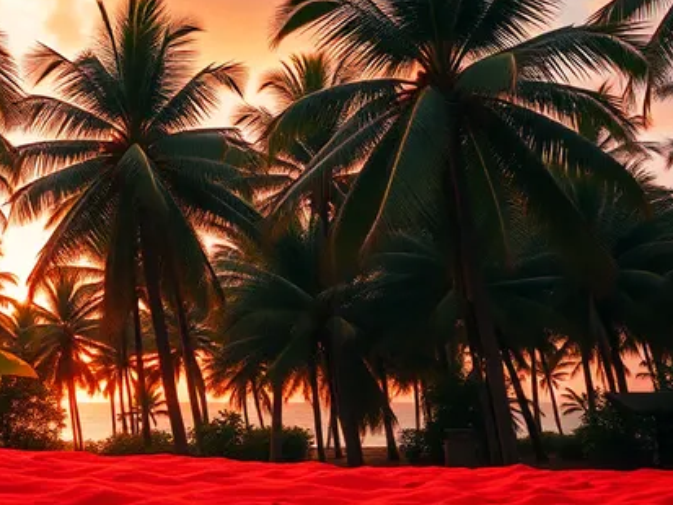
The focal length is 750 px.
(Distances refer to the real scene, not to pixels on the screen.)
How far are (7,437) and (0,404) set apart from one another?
30.6 inches

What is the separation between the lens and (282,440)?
896 inches

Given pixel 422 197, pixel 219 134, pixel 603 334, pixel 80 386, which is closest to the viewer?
pixel 422 197

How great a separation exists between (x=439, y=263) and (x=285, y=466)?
56.1 feet

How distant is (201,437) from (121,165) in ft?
29.9

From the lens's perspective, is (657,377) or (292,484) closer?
(292,484)

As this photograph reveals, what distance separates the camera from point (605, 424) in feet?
63.1

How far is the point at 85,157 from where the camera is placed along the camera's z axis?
15402 millimetres

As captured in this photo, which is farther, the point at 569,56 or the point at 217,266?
the point at 217,266

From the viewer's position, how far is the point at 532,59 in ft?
37.4

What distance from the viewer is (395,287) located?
69.3 ft

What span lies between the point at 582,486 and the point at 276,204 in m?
9.96

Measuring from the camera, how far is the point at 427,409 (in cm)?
2194

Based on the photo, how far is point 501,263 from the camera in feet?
62.9

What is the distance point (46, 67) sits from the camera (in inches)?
595

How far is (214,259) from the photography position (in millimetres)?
21137

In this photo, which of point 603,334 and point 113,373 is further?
point 113,373

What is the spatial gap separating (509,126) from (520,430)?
21634 mm

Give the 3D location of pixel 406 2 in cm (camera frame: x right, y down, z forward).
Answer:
(108, -396, 1204)

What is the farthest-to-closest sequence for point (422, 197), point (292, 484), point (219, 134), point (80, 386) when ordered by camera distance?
point (80, 386) > point (219, 134) > point (422, 197) > point (292, 484)

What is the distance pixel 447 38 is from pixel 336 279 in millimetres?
4131

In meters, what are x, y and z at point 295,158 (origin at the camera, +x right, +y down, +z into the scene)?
(-1.06, -2.37, 18.96)

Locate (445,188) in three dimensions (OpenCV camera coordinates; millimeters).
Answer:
(1781, -1083, 12884)
